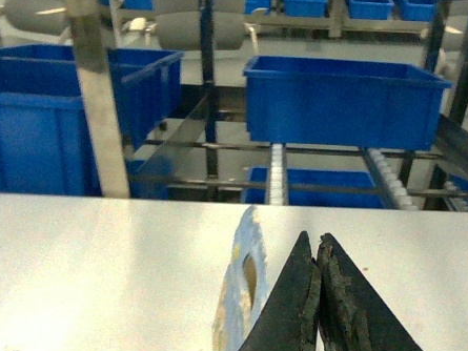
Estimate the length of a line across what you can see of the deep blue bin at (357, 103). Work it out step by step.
Actual span ≈ 43.7 cm
Endpoints: (246, 97), (439, 108)
Apparent span = √((439 − 246)² + (108 − 97)²) = 193 px
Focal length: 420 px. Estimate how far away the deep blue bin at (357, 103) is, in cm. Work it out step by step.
Distance from the camera = focal length × actual span / apparent span = 420 × 43.7 / 193 = 95.1 cm
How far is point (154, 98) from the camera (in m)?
0.983
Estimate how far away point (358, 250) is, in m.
0.522
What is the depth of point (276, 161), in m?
0.895
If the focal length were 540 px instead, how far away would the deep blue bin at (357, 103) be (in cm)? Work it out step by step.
Distance from the camera = focal length × actual span / apparent span = 540 × 43.7 / 193 = 122.3 cm
